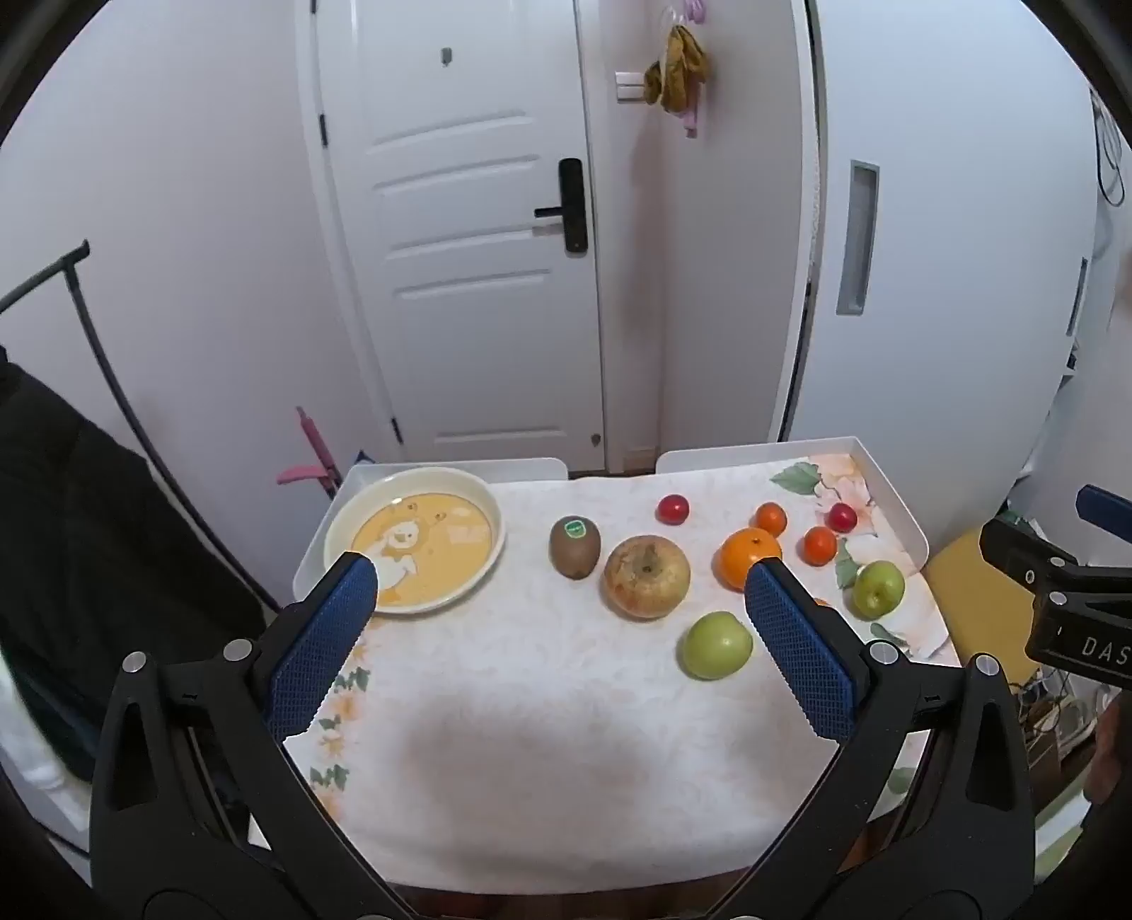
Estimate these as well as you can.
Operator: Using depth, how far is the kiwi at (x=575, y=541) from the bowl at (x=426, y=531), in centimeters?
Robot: 17.0cm
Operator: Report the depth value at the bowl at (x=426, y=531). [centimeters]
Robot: 44.8cm
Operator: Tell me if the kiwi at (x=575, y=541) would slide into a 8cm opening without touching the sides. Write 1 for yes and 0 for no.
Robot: 1
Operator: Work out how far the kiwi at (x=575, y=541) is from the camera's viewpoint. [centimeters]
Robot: 39.1cm
